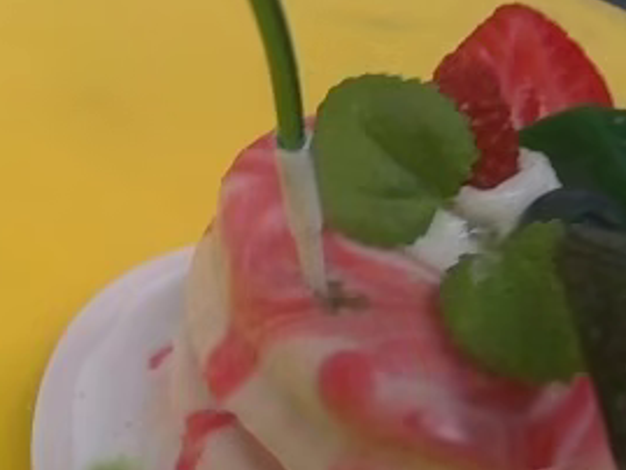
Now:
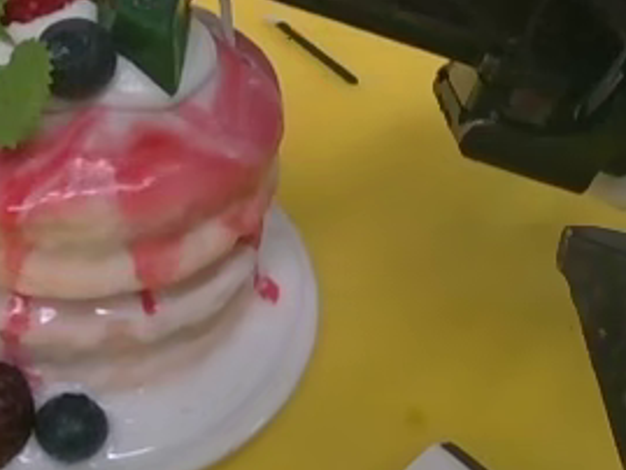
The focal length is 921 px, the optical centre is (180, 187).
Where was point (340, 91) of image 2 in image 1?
hidden
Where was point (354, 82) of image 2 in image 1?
hidden
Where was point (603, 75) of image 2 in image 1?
out of view
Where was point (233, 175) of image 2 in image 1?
out of view
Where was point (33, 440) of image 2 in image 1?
out of view
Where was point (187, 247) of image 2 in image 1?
out of view
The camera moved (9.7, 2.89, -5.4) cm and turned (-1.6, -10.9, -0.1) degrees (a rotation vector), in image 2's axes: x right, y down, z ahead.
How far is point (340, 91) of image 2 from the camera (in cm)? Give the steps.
Match in image 1: hidden, so can't triangulate
Estimated depth ≈ 30.9 cm
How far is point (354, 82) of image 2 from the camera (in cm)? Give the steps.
Match in image 1: hidden, so can't triangulate
Estimated depth ≈ 31.3 cm
